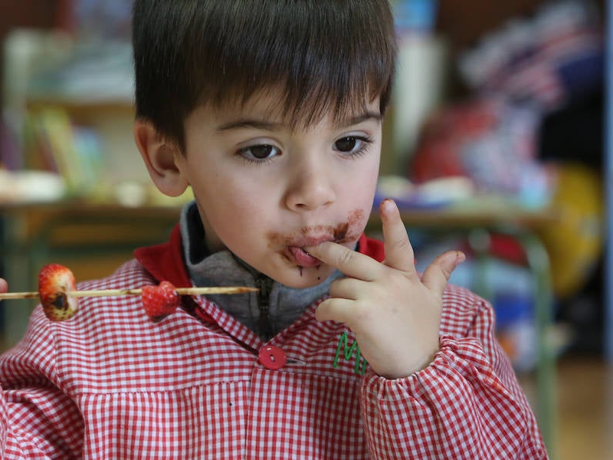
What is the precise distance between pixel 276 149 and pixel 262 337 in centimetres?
23

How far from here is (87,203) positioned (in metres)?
2.15

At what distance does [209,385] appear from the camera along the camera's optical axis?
0.90 meters

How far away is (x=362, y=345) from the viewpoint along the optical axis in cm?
81

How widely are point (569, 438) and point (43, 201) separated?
149 cm

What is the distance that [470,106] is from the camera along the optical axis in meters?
3.74

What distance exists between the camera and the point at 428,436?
0.80m

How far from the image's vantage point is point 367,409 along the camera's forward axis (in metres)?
0.82

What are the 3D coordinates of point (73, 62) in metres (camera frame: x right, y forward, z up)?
(-1.01, 3.94, 0.72)

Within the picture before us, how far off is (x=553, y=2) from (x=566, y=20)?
16 cm

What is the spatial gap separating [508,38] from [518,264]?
1594 mm

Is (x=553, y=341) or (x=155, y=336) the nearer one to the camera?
(x=155, y=336)

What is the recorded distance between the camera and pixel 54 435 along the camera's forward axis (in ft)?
3.02

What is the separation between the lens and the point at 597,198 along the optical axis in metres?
3.58

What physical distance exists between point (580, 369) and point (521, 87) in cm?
113

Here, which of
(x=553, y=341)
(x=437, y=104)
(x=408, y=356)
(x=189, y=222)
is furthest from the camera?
(x=437, y=104)

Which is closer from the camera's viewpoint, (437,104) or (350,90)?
(350,90)

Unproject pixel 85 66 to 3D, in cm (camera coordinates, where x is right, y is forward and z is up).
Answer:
(-95, 392, 70)

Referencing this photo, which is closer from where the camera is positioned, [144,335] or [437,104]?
[144,335]

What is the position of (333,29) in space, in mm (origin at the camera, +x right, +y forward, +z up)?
(25, 851, 187)

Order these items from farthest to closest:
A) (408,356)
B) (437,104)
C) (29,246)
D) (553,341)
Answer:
(437,104) → (553,341) → (29,246) → (408,356)

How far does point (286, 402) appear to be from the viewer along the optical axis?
90 centimetres

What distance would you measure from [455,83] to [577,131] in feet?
2.49
